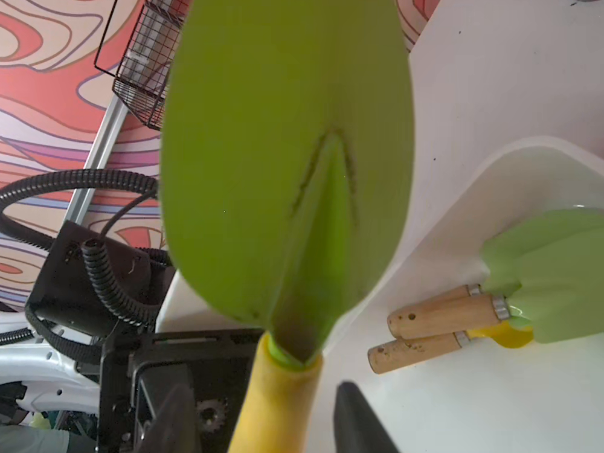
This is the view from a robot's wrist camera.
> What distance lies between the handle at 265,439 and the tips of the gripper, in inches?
0.3
